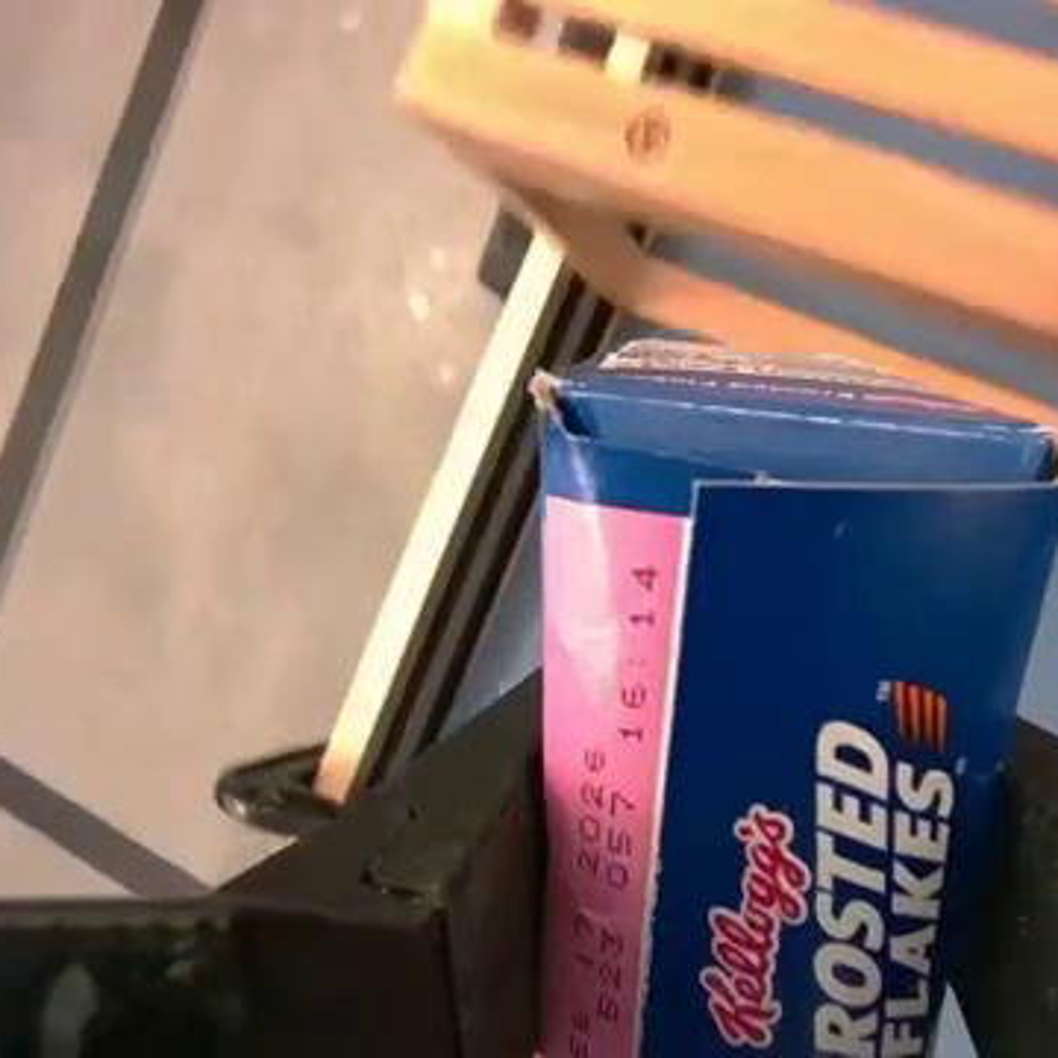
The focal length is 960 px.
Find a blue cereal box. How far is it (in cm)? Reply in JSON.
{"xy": [800, 512], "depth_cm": 6.8}
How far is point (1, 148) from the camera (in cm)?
145.7
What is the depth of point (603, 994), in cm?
7.9
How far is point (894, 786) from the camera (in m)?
0.072
